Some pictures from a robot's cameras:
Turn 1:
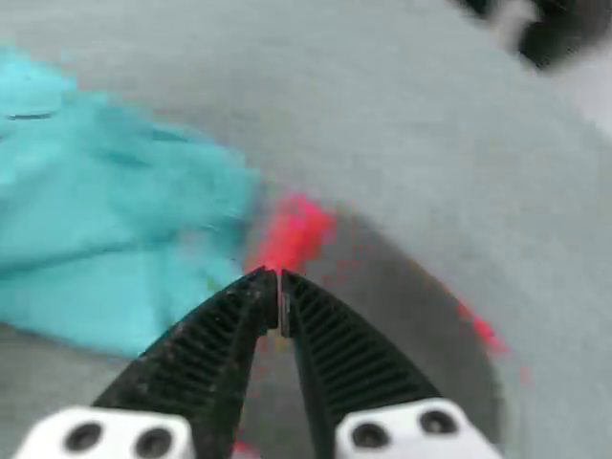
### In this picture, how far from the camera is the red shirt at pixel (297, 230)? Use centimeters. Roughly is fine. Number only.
28

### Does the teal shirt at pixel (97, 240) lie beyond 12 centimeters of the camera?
Yes

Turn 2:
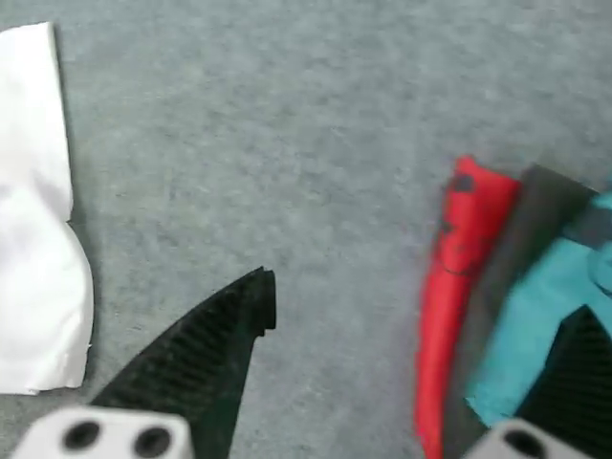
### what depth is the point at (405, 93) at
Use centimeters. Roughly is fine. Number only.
23

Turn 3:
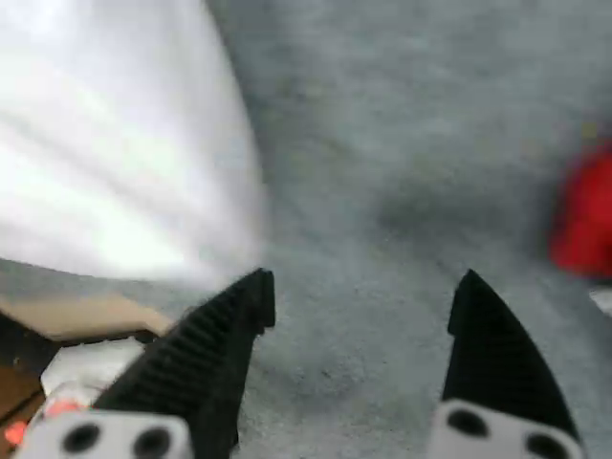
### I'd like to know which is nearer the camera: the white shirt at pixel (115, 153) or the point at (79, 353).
white shirt at pixel (115, 153)

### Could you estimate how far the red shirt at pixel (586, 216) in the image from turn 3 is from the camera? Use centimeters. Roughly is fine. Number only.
12

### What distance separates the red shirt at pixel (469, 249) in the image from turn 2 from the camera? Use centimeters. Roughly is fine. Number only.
22

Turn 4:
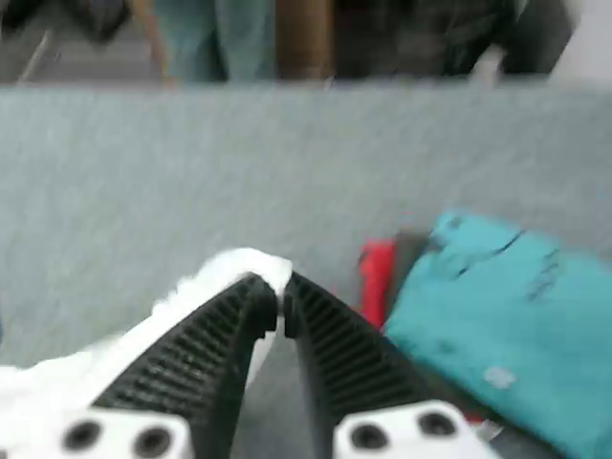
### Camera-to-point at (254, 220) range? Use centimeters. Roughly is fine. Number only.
44

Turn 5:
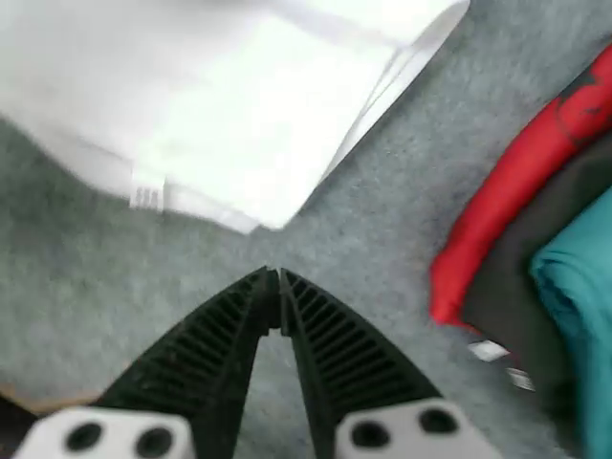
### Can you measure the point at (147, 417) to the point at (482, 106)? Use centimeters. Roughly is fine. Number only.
18

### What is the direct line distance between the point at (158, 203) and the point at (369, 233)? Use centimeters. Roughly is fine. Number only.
10

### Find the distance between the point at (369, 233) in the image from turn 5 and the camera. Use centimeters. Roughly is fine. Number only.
21

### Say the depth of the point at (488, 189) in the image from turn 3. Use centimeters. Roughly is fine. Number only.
13

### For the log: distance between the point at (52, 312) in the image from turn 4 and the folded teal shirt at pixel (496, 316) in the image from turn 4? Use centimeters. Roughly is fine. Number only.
40

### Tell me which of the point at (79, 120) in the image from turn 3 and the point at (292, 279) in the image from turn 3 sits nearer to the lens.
point at (79, 120) in the image from turn 3

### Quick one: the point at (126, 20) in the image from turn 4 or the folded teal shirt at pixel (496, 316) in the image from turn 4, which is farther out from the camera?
point at (126, 20) in the image from turn 4

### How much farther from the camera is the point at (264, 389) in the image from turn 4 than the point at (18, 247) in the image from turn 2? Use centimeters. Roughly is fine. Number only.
12

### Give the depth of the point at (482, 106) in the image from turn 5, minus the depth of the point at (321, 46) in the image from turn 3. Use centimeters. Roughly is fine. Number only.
8

